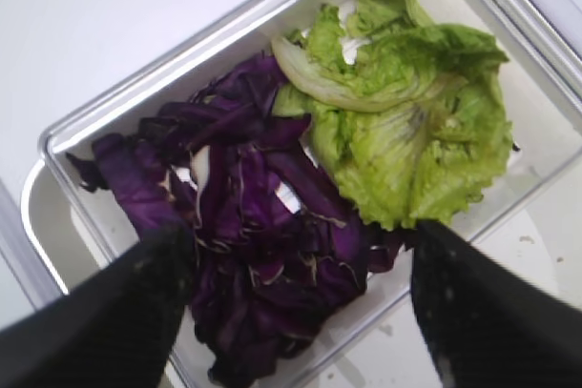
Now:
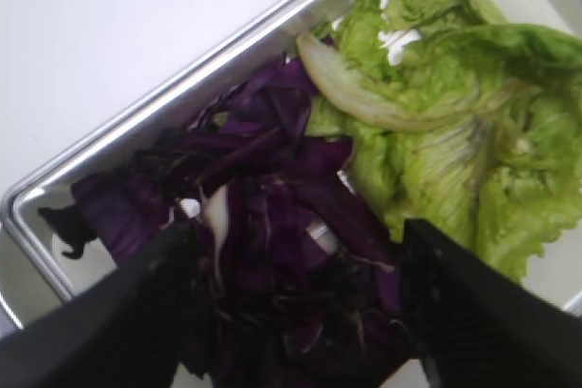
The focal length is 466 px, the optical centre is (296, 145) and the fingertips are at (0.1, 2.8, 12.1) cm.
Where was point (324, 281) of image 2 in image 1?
[285, 229]
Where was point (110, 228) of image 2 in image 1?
[119, 180]
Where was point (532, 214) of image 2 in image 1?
[454, 173]
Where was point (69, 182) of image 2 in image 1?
[90, 139]
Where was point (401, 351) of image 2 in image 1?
[348, 290]
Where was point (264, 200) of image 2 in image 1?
[240, 162]
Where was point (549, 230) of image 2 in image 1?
[468, 186]
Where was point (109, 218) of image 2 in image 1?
[118, 173]
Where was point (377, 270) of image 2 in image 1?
[332, 226]
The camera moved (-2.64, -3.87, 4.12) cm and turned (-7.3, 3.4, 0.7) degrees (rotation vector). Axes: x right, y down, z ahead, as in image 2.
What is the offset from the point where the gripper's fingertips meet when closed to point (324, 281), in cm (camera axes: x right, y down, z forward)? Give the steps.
Match in image 1: (285, 229)
Lens distortion: small
With the camera's turn undone = (285, 229) rotated by (7.3, -3.4, -0.7) degrees = (258, 169)
Parallax in y = 169 - 281 = -112 px
Pixels from centre = 169 - 145 = 24 px
Depth = (focal length · move down - pixels from centre · move ahead) / parallax = (466 · (-3.87) - 24 · 4.12) / (-112) = (-1803.42 - 98.88) / (-112) = -1902.3 / (-112) = 17.0 cm
Right of the camera = (x - centre x) · depth / focal length = (324 - 296) · 17.0 / 466 = 1.0 cm
Down from the camera = (y - centre y) · depth / focal length = (281 - 145) · 17.0 / 466 = 5.0 cm
Offset = (right, down, depth) - fingertips = (1.0, 5.0, 17.0) - (0.1, 2.8, 12.1) = (0.9, 2.2, 4.9) cm
Would the fingertips close on that exact spot? no
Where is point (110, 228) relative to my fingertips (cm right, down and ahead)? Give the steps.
Match in image 1: (119, 180)
Lens distortion: small
With the camera's turn undone = (119, 180) rotated by (7.3, -3.4, -0.7) degrees = (87, 123)
Parallax in y = 123 - 228 = -105 px
Pixels from centre = 123 - 145 = -22 px
Depth = (focal length · move down - pixels from centre · move ahead) / parallax = (466 · (-3.87) - (-22) · 4.12) / (-105) = (-1803.42 - (-90.64)) / (-105) = -1712.78 / (-105) = 16.3 cm
Right of the camera = (x - centre x) · depth / focal length = (110 - 296) · 16.3 / 466 = -6.5 cm
Down from the camera = (y - centre y) · depth / focal length = (228 - 145) · 16.3 / 466 = 2.9 cm
Offset = (right, down, depth) - fingertips = (-6.5, 2.9, 16.3) - (0.1, 2.8, 12.1) = (-6.6, 0.1, 4.2) cm
Would the fingertips close on that exact spot? no
